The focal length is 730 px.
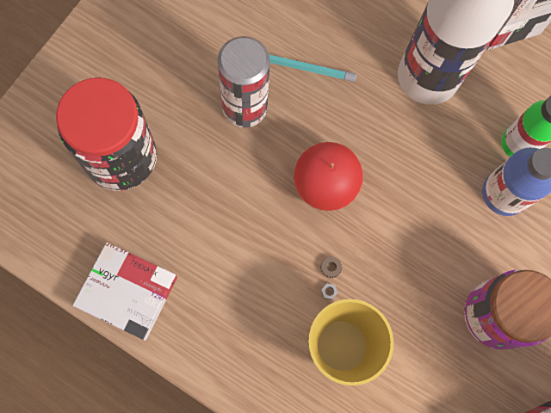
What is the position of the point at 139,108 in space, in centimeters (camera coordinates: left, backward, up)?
(13.7, -72.9, 9.8)

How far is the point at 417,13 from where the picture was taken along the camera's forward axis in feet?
2.94

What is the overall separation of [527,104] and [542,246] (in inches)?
6.82

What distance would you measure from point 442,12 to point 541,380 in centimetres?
41.1

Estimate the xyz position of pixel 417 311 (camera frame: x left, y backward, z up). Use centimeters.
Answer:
(-15.9, -80.9, -11.7)

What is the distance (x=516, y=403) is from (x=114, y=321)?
441 mm

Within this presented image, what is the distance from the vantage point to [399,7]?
89.7cm

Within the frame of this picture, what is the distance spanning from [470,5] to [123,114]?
0.34 meters

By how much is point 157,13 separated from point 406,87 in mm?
315

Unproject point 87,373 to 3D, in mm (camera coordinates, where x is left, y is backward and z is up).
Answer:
(411, -1587, -366)

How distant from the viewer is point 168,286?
0.78 meters

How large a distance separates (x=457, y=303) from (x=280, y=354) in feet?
0.68

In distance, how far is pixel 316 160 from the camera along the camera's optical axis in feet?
2.55

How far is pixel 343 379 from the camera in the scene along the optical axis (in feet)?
2.37

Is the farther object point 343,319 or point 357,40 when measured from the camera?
point 357,40

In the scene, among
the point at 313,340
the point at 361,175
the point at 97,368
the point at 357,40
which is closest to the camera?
the point at 313,340

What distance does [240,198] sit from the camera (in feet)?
2.73

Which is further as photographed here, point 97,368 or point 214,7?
point 97,368

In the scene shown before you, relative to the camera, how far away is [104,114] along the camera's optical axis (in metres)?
0.71

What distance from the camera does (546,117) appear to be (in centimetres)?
75.2

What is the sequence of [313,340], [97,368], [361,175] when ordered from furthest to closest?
[97,368] → [361,175] → [313,340]

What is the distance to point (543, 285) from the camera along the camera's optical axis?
72.1cm

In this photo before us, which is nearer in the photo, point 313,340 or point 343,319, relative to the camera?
point 313,340
